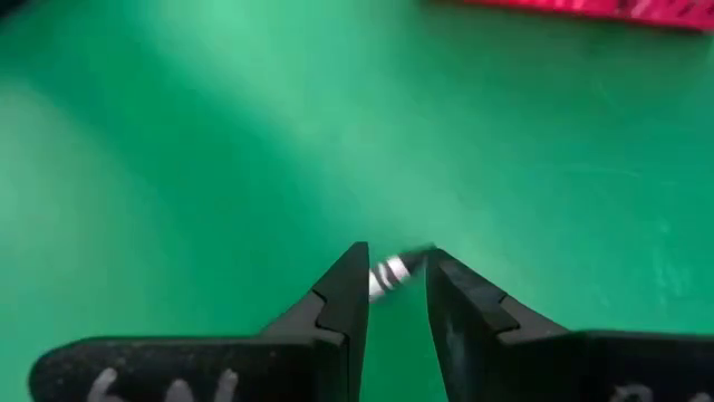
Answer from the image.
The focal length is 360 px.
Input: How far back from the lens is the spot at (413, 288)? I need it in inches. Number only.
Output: 5.3
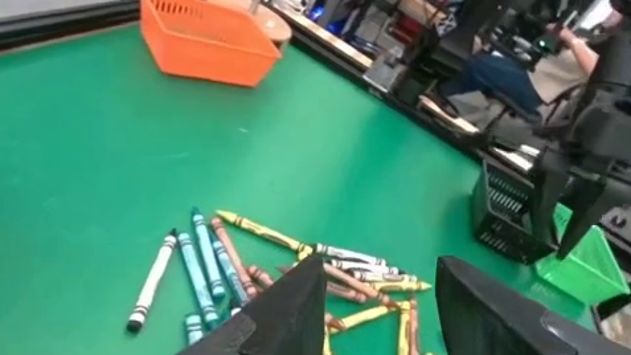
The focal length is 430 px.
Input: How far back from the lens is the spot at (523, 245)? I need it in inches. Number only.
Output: 20.7
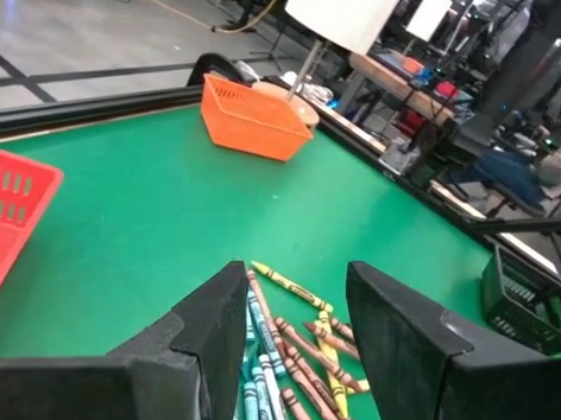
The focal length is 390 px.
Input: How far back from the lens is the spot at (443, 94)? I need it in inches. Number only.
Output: 79.8
